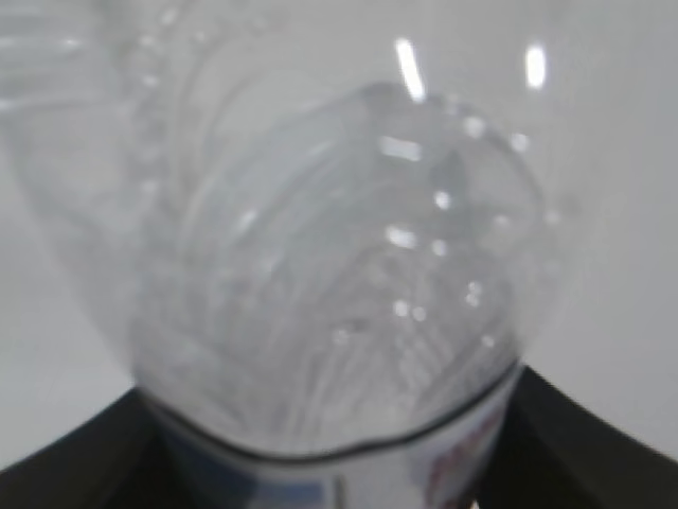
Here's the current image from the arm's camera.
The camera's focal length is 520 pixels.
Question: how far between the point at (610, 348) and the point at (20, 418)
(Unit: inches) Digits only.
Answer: 14.5

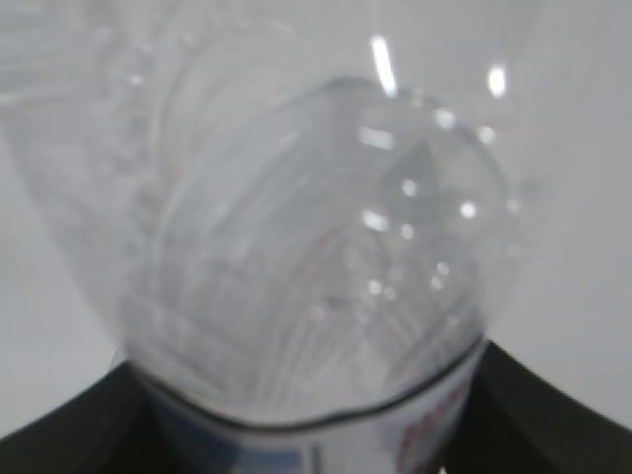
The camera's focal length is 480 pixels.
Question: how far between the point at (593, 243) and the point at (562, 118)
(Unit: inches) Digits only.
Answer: 3.1

